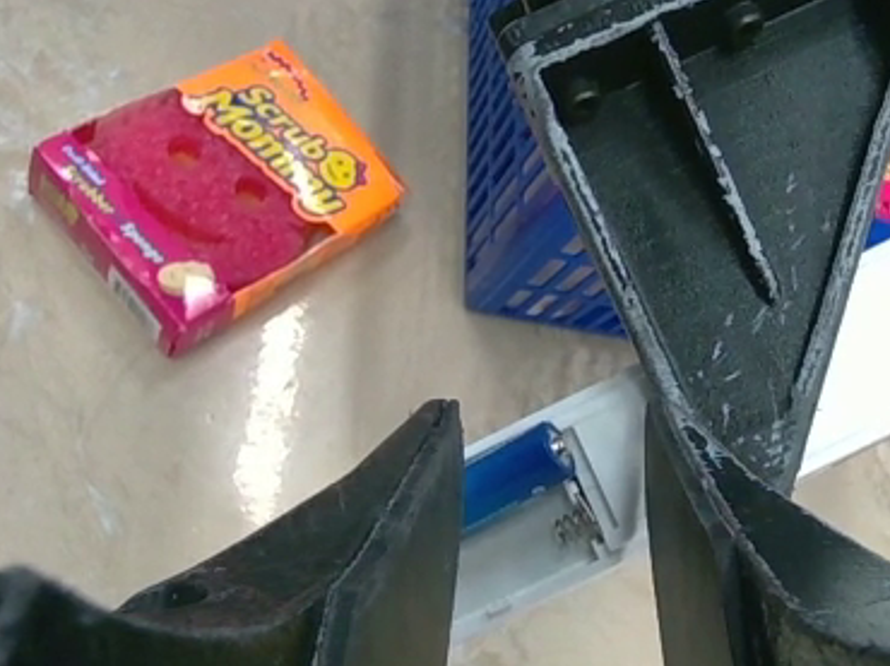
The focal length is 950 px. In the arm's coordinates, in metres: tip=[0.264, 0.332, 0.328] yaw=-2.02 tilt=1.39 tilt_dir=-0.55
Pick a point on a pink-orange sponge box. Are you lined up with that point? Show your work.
Pink-orange sponge box: at (220, 183)
Where the gripper would land if lowered straight down: (524, 439)
Error right in the picture ≈ -0.038 m
Error up in the picture ≈ 0.200 m
Picture right, in the arm's axes = (cos(yaw), sin(yaw)) = (cos(-2.02), sin(-2.02)) = (-0.434, -0.901)
Picture up, in the arm's axes = (-sin(yaw), cos(yaw)) = (0.901, -0.434)
Move = error right × picture right + error up × picture up = -0.038 × (-0.434, -0.901) + 0.200 × (0.901, -0.434) = (0.197, -0.053) m
Target = tip + move = (0.264, 0.332) + (0.197, -0.053) = (0.461, 0.279) m
Length of the move = √(0.197² + (-0.053)²) = 0.204 m
Lined up (within 0.02 m)? 0.204 ≥ 0.02, so no
